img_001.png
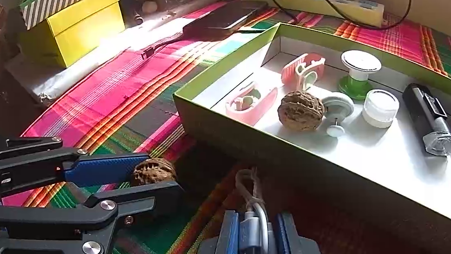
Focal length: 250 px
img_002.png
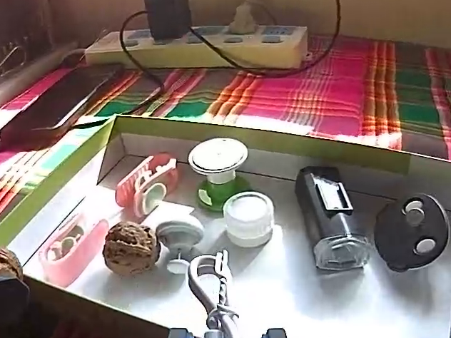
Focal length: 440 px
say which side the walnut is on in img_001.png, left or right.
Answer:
right
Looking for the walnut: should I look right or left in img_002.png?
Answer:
left
